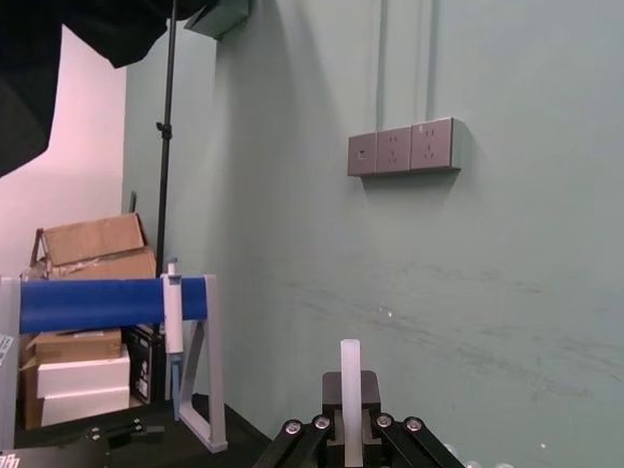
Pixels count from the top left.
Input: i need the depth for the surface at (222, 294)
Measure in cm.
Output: about 148.1 centimetres
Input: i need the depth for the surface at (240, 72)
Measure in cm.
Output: about 141.4 centimetres
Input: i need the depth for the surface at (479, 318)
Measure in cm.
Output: about 71.7 centimetres
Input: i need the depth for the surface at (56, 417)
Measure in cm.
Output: about 156.5 centimetres
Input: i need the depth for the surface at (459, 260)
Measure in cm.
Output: about 75.2 centimetres
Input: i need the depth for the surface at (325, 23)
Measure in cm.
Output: about 106.1 centimetres
